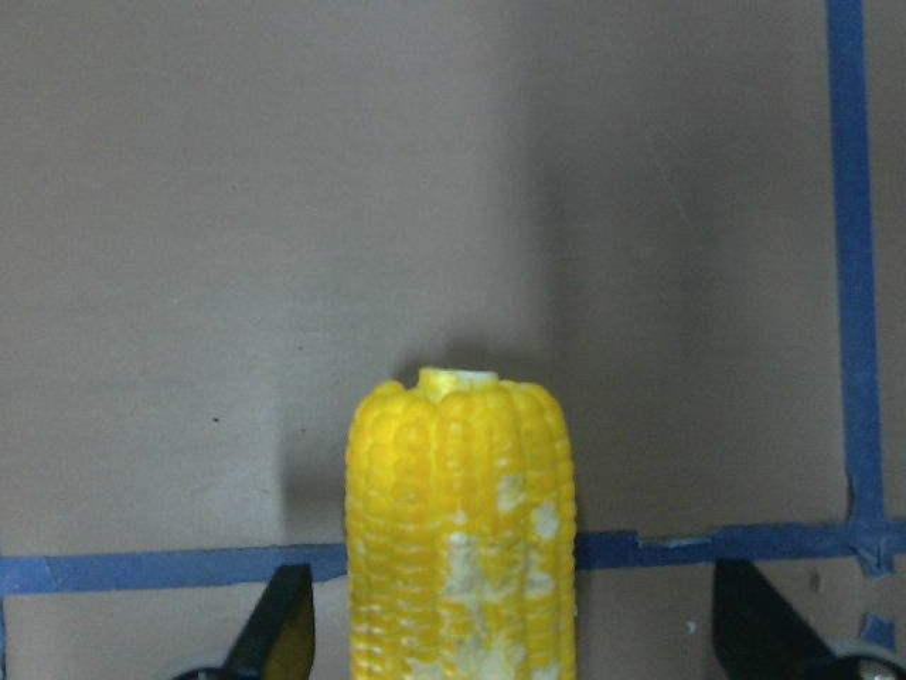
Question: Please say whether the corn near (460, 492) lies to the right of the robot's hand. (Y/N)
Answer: N

